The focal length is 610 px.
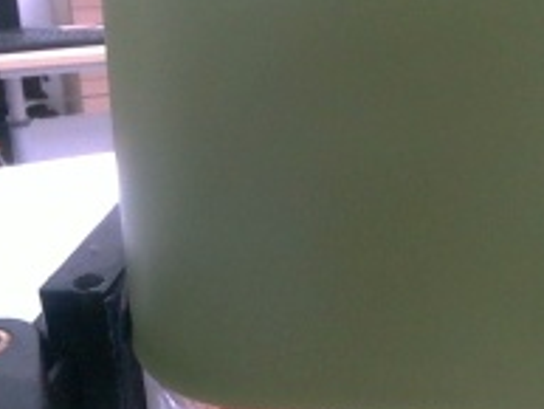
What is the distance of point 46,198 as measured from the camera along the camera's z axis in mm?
329

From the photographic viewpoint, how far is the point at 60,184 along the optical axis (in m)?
0.348

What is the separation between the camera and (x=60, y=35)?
129.3 cm

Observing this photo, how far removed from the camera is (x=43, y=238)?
0.919 ft

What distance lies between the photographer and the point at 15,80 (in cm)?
147.6

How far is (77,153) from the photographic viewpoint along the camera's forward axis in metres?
1.621

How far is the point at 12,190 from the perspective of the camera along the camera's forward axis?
1.126 feet

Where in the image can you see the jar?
[424, 133]

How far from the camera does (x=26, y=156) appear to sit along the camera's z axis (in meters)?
1.556
